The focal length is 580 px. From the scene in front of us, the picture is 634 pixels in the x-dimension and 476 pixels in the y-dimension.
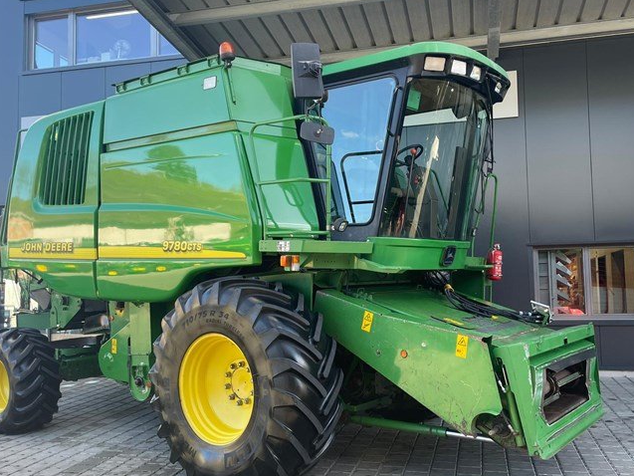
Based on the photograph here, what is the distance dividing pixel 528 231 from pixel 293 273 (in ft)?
15.7

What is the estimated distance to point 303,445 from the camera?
3.57m

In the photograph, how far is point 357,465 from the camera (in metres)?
4.35

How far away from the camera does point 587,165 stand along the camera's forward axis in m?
7.88

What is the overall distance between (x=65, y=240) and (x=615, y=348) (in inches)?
268

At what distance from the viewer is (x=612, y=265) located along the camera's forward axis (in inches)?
309

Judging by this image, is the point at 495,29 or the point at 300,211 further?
the point at 495,29

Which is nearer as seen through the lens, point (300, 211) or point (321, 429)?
point (321, 429)

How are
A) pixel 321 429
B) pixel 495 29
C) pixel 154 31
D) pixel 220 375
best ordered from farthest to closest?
pixel 154 31 → pixel 495 29 → pixel 220 375 → pixel 321 429

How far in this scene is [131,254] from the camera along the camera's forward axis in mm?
4877

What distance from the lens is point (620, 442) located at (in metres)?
4.78

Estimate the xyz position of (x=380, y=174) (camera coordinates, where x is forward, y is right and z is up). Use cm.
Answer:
(438, 48, 47)

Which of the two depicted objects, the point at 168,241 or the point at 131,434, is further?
the point at 131,434

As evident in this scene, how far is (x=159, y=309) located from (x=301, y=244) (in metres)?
1.86

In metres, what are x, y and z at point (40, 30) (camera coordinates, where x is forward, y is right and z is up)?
(11.98, -5.57, 4.17)

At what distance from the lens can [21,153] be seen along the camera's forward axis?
20.7ft

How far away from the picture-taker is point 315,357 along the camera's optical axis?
3.70 m

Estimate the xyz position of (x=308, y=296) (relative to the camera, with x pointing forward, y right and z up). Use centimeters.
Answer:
(428, -7, -43)

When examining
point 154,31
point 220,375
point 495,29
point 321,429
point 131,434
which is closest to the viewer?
point 321,429

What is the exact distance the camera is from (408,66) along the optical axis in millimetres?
4265

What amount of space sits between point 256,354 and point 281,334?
0.72 feet

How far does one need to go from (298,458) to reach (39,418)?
3209 millimetres

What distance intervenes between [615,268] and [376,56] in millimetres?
5279
